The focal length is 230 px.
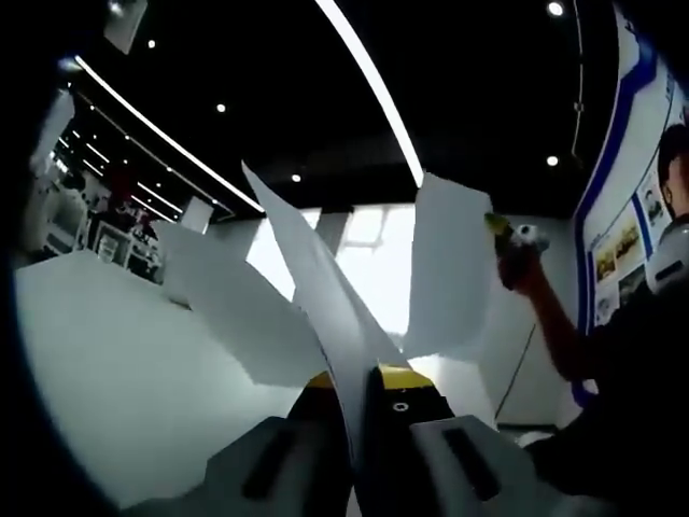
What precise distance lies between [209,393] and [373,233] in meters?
3.122

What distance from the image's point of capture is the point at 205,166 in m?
2.965

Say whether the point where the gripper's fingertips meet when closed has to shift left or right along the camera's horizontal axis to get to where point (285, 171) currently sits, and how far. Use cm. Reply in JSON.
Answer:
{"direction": "left", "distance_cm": 120.5}

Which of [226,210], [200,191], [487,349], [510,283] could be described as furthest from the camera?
[226,210]

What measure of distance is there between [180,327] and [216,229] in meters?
6.599

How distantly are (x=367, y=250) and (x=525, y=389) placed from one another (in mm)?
2581

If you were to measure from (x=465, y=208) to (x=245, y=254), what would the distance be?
4917 mm

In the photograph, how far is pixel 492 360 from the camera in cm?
175.9

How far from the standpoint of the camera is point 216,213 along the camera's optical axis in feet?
17.238

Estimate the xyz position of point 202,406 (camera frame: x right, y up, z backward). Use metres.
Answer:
(-0.152, -0.139, -0.142)

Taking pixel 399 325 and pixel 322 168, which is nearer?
pixel 399 325

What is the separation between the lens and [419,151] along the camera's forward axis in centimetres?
235.0

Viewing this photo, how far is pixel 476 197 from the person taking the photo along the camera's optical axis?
0.351 meters

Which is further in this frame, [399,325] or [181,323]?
[399,325]

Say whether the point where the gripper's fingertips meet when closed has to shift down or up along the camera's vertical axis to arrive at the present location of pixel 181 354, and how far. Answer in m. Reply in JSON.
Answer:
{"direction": "down", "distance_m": 0.086}

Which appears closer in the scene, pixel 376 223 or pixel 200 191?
pixel 376 223

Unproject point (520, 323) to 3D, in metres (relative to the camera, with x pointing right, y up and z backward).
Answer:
(1.559, -0.625, -1.792)

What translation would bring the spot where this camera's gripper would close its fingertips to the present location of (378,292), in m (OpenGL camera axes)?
(0.195, -0.341, -2.635)

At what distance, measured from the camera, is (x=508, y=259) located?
1.282ft

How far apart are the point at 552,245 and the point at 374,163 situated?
2.444 m

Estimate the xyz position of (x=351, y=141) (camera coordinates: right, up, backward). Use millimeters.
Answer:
(-135, 1430, -2479)

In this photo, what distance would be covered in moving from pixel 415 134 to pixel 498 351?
2.379m

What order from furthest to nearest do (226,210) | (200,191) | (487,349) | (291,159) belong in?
1. (226,210)
2. (200,191)
3. (291,159)
4. (487,349)

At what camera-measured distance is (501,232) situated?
1.211 ft

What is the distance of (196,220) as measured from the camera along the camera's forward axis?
436.8cm

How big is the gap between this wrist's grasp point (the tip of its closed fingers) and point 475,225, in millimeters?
315

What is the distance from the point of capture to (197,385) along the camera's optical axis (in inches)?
6.99
